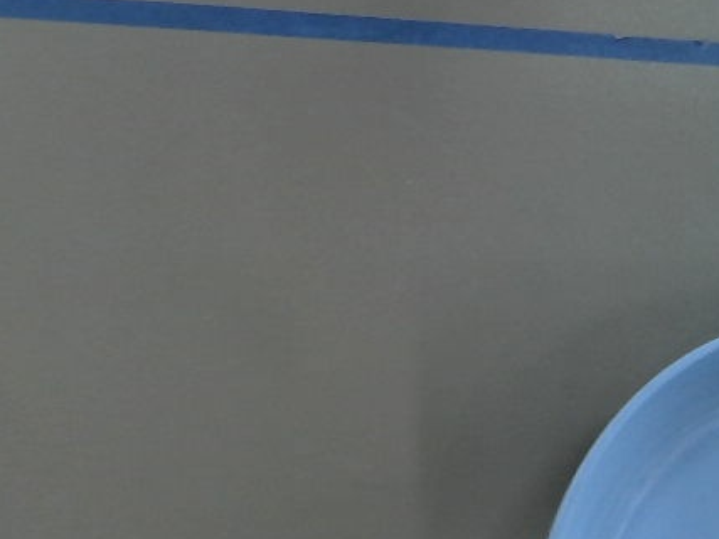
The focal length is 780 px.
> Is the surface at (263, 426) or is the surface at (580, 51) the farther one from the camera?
the surface at (580, 51)
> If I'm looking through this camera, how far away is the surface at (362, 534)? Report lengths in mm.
about 233 millimetres
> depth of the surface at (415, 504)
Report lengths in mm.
about 237 millimetres
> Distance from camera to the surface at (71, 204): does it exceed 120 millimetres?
yes
